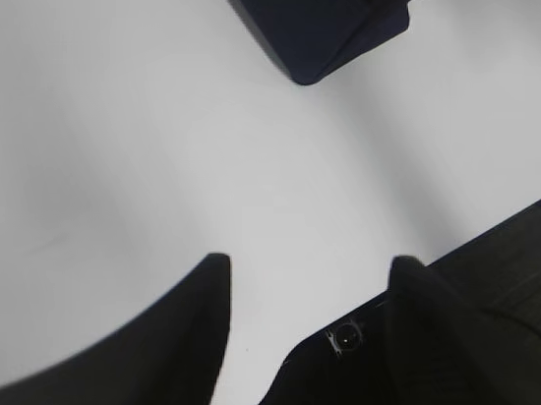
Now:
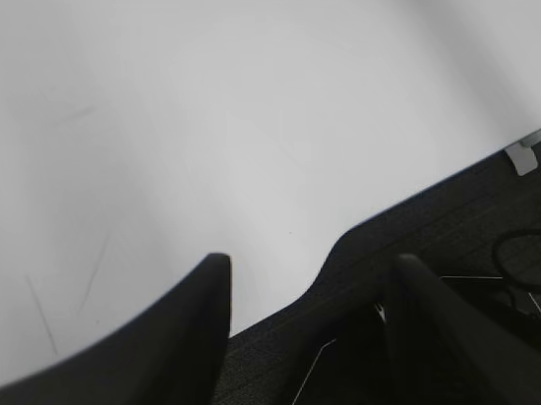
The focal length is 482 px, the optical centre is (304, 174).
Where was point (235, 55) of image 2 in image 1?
[200, 178]
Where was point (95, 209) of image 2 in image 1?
[73, 331]
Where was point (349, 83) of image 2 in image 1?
[302, 203]
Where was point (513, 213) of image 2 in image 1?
hidden
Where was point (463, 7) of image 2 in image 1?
[402, 130]
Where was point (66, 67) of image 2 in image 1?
[42, 192]
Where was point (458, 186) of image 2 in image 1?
hidden
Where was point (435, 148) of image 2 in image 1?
[373, 264]
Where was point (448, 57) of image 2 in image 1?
[387, 178]
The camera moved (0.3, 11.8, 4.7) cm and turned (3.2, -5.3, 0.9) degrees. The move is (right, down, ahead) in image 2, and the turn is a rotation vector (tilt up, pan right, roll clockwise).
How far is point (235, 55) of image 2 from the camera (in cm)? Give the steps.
Same point in image 1: (200, 178)
Lens distortion: small
With the camera's turn undone = (200, 178) rotated by (-3.2, 5.3, -0.9) degrees = (246, 206)
Parallax in y = 206 - 55 = 151 px
Pixels from centre = 206 - 174 = 32 px
Depth = (focal length · move down - pixels from centre · move ahead) / parallax = (482 · 11.8 - 32 · 4.7) / 151 = (5687.6 - 150.4) / 151 = 5537.2 / 151 = 36.7 cm
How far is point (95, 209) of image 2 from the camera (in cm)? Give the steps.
Same point in image 1: (73, 331)
Lens distortion: small
With the camera's turn undone = (73, 331) rotated by (-3.2, 5.3, -0.9) degrees = (124, 358)
Parallax in y = 358 - 209 = 149 px
Pixels from centre = 358 - 174 = 184 px
Depth = (focal length · move down - pixels from centre · move ahead) / parallax = (482 · 11.8 - 184 · 4.7) / 149 = (5687.6 - 864.8) / 149 = 4822.8 / 149 = 32.4 cm
